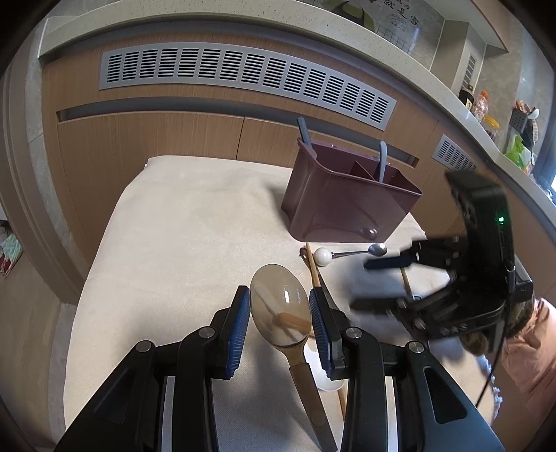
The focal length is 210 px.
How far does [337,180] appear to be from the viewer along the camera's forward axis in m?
0.207

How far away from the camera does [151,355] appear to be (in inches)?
2.32

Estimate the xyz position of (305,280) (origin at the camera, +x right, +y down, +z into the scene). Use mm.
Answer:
(29, 49, 229)

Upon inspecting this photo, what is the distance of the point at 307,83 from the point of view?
12.03 inches

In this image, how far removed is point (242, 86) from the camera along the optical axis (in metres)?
0.295

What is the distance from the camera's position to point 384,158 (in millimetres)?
288

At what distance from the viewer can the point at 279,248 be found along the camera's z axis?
0.828 feet

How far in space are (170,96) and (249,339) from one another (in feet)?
1.272

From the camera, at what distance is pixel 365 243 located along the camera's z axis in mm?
305

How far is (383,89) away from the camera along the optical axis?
31.6cm

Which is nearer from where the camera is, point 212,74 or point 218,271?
point 218,271

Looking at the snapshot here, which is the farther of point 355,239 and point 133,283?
point 355,239

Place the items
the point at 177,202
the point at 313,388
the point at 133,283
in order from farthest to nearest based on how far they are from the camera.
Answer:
the point at 177,202 → the point at 133,283 → the point at 313,388

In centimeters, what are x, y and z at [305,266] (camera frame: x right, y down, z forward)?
(3.1, 3.6, 24.3)

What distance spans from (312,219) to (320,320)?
0.552 feet

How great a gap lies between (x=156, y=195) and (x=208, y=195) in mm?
76

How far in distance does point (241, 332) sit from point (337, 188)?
17.4cm
